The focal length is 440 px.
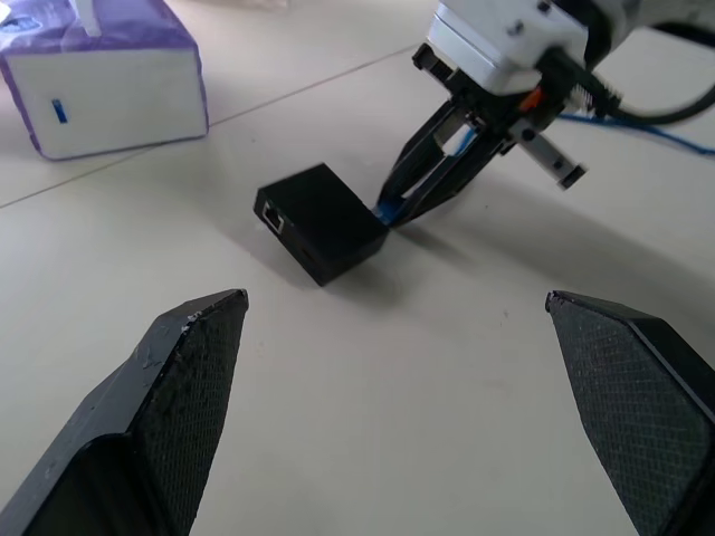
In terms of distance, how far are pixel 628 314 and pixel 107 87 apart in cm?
27.9

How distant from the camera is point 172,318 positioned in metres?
0.076

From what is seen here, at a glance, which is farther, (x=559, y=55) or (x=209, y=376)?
(x=559, y=55)

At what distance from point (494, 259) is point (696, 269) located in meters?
0.137

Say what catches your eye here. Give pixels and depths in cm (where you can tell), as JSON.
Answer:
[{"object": "cable", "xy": [659, 133]}, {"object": "box", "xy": [324, 222], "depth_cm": 22.9}]

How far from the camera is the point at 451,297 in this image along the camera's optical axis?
23.0 centimetres

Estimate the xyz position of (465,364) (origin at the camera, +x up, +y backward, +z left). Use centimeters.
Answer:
(-4.4, -20.5, -5.0)

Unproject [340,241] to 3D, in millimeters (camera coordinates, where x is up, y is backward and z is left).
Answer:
(14, -225, 9)

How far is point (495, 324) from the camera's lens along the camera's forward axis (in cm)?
22.3

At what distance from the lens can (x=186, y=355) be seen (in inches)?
2.73

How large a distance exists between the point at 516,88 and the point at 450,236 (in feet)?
0.308

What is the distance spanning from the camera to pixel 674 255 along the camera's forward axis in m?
0.282

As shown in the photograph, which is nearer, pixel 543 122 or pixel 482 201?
pixel 543 122

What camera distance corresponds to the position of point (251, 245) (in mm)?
236

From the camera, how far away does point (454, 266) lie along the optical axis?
0.244m

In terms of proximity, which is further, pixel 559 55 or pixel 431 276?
pixel 431 276

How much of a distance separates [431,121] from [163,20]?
0.563ft

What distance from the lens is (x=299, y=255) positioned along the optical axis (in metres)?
0.229
